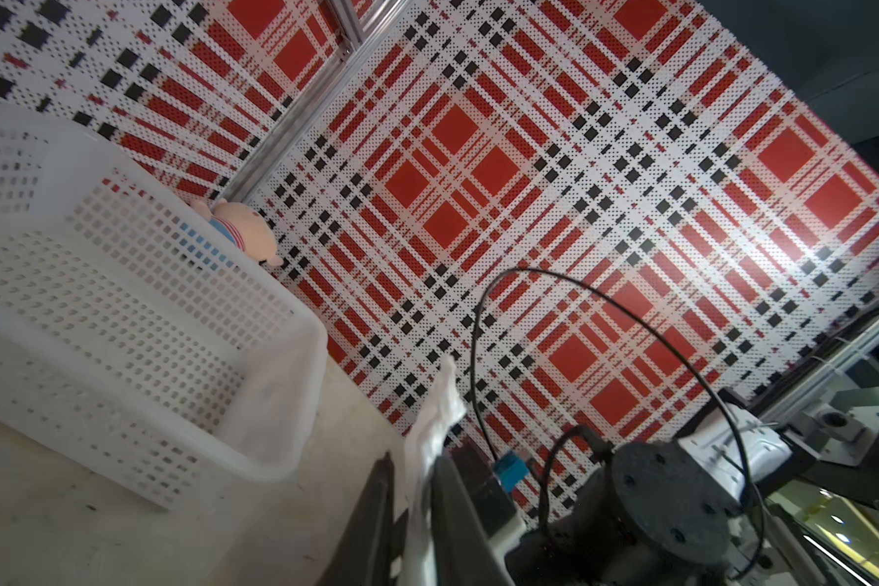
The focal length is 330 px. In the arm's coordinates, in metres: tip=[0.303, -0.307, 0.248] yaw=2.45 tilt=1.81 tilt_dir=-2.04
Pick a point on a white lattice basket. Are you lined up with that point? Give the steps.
White lattice basket: at (114, 332)
Spot straight below the gripper: (410, 474)
Offset right in the picture ≈ -0.204 m
Offset up in the picture ≈ 0.235 m
Picture right, in the arm's axes = (cos(yaw), sin(yaw)) = (cos(2.45), sin(2.45)) = (-0.770, 0.638)
Picture up, in the arm's axes = (-sin(yaw), cos(yaw)) = (-0.638, -0.770)
Move = offset right × picture right + offset up × picture up = -0.204 × (-0.770, 0.638) + 0.235 × (-0.638, -0.770) = (0.007, -0.311) m
New position = tip + move = (0.303, -0.307) + (0.007, -0.311) = (0.310, -0.618) m
Length of the move = √(0.007² + (-0.311)²) = 0.311 m
Lined up (within 0.02 m)? 0.311 ≥ 0.02, so no
